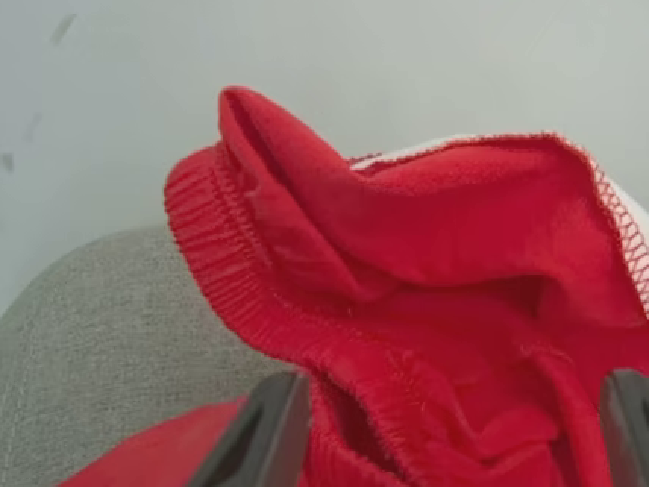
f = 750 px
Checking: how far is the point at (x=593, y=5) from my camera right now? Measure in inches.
16.2 in.
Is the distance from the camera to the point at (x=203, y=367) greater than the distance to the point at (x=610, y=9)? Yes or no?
No.
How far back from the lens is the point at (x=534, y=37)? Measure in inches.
16.8 in.
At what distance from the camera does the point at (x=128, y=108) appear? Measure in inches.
18.2 in.
